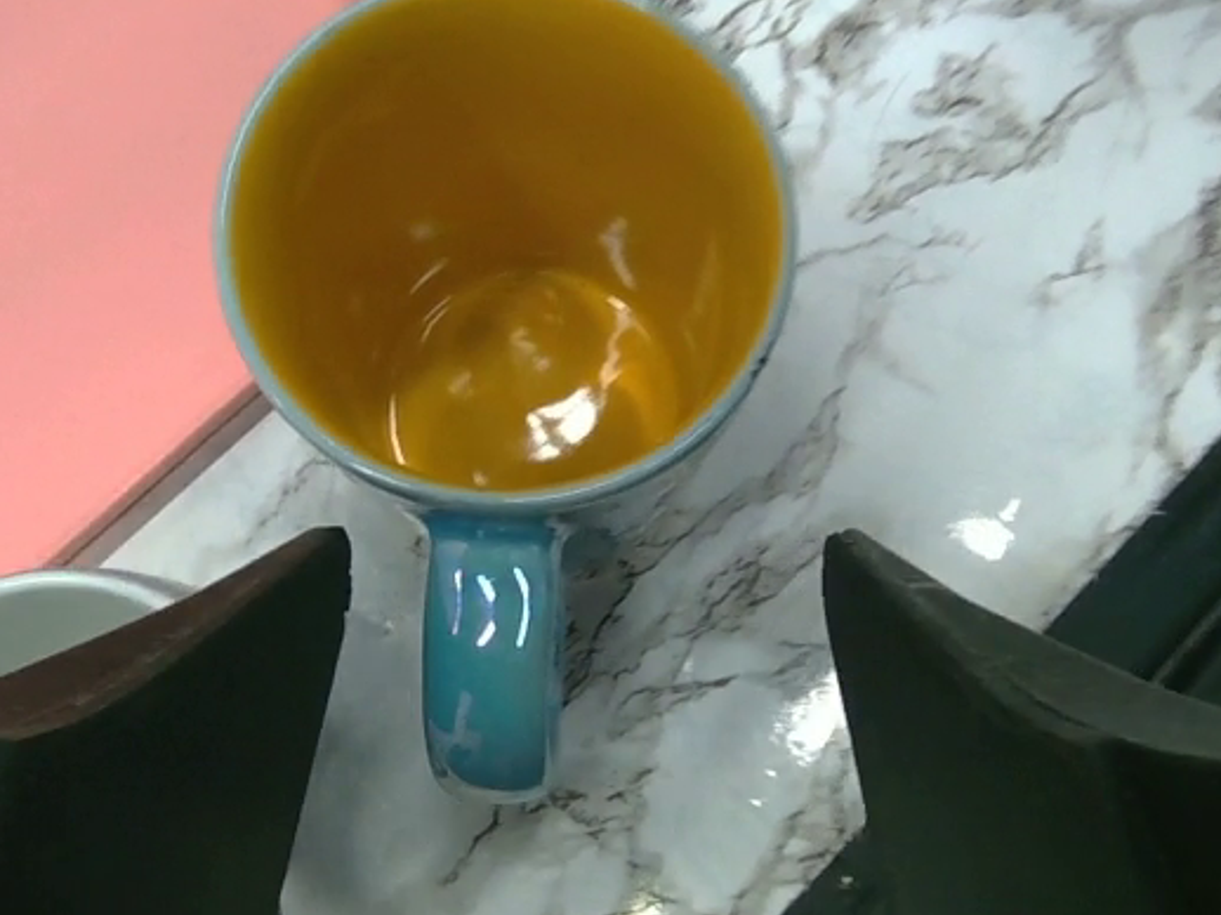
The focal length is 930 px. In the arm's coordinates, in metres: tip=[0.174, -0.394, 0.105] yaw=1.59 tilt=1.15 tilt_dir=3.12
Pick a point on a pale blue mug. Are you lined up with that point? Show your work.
Pale blue mug: pixel (720, 274)
Spot straight below the gripper: (584, 554)
Error right in the picture ≈ 0.022 m
Error up in the picture ≈ 0.047 m
Picture right, in the arm's axes = (cos(yaw), sin(yaw)) = (cos(1.59), sin(1.59)) = (-0.019, 1.000)
Picture up, in the arm's axes = (-sin(yaw), cos(yaw)) = (-1.000, -0.019)
Move = error right × picture right + error up × picture up = 0.022 × (-0.019, 1.000) + 0.047 × (-1.000, -0.019) = (-0.047, 0.021) m
Goal = tip + move = (0.174, -0.394) + (-0.047, 0.021) = (0.127, -0.373) m
Distance to move = √((-0.047)² + 0.021²) = 0.051 m
Lined up (within 0.02 m)? 0.051 ≥ 0.02, so no
